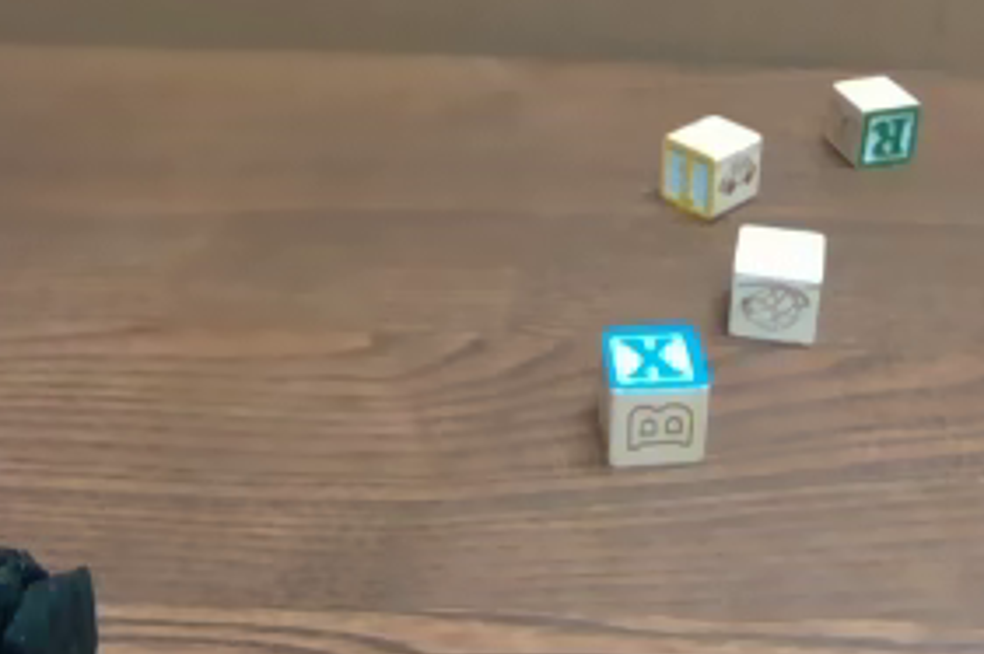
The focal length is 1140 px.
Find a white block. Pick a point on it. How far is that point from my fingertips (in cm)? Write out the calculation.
Where the fingertips would meet: pixel (602, 619), depth: about 9.5 cm
White block: pixel (775, 253), depth: about 39.9 cm
Forward = object depth - fingertip depth = 39.9 - 9.5 = 30.4 cm
Right of the fingertips: about 5.7 cm
Down from the fingertips: about -2.1 cm
Straight-line distance = sqrt(forward^2 + right^2 + down^2) = sqrt(30.4^2 + 5.7^2 + (-2.1)^2) = 31.0 cm
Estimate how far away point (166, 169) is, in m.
0.50
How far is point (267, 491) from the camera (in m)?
0.33
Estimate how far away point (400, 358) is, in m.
0.39
